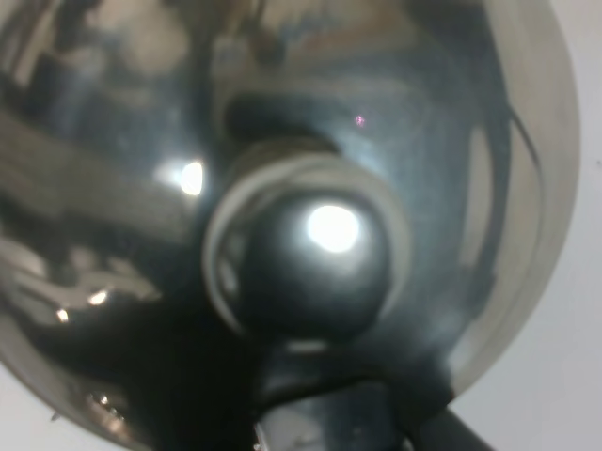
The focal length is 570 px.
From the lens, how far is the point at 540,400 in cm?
37.7

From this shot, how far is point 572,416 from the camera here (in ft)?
1.23

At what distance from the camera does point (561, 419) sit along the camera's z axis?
374 millimetres

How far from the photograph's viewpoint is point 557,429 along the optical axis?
37.4cm
